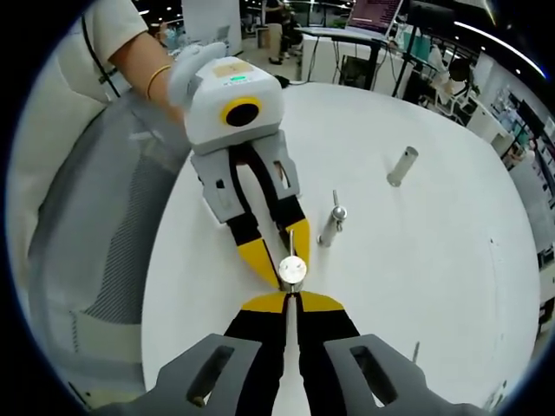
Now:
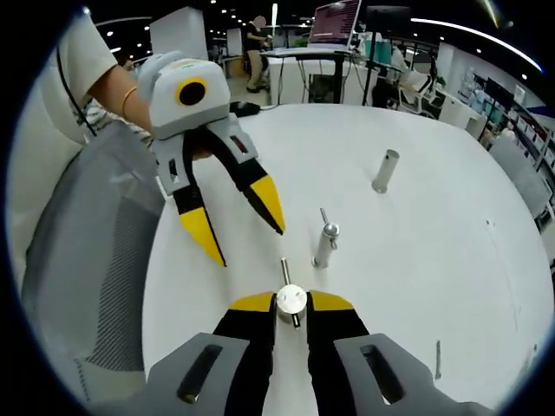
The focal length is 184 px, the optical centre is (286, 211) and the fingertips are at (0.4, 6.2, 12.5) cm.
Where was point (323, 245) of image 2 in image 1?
[329, 226]
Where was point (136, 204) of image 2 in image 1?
[155, 162]
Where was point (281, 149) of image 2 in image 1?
[305, 126]
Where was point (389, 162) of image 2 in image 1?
[407, 159]
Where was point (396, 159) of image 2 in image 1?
[415, 157]
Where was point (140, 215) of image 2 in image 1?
[157, 173]
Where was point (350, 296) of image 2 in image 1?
[342, 288]
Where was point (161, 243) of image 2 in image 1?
[175, 209]
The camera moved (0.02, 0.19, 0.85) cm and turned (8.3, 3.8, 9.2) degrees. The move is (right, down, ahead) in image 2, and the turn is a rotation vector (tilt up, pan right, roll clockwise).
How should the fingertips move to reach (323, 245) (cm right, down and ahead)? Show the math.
Same point in image 1: (329, 226)
Lens distortion: small
With the camera's turn undone = (329, 226) rotated by (-8.3, -3.8, -9.2) degrees = (321, 247)
Disparity in x = 321 - 323 = -2 px, too small to triangulate
Depth by eye ≈ 14.8 cm
Right of the camera = (x - centre x) × depth / focal length = (323 - 286) × 14.8 / 184 = 3.0 cm
Down from the camera = (y - centre y) × depth / focal length = (245 - 211) × 14.8 / 184 = 2.7 cm
Offset = (right, down, depth) - fingertips = (3.0, 2.7, 14.8) - (0.4, 6.2, 12.5) = (2.6, -3.5, 2.3) cm
If I closed now, would that point be between the fingertips? no
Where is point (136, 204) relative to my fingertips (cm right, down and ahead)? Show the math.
Same point in image 1: (155, 162)
Lens distortion: too large to triangulate
Depth by eye ≈ 21.7 cm
Right of the camera ≈ -23.5 cm
Down from the camera ≈ -1.2 cm
Offset = (right, down, depth) - fingertips = (-23.5, -1.2, 21.7) - (0.4, 6.2, 12.5) = (-23.9, -7.4, 9.2) cm
If I closed now, would that point be between the fingertips? no
